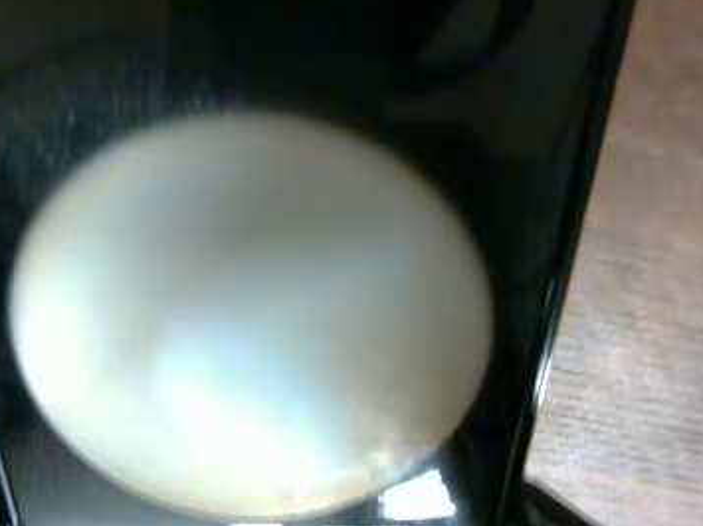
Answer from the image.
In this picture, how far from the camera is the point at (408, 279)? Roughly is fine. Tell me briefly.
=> About 76 mm from the camera.
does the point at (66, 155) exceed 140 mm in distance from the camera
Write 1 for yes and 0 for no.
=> 0
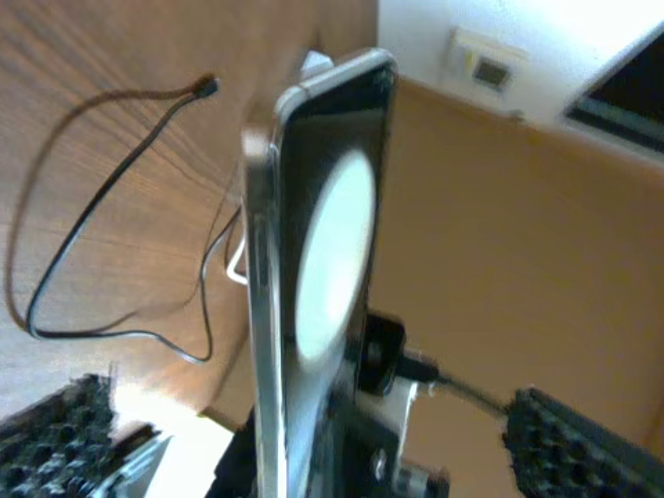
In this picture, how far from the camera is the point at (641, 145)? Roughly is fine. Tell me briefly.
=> About 857 mm from the camera.
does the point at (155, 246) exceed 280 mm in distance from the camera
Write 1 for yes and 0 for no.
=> 1
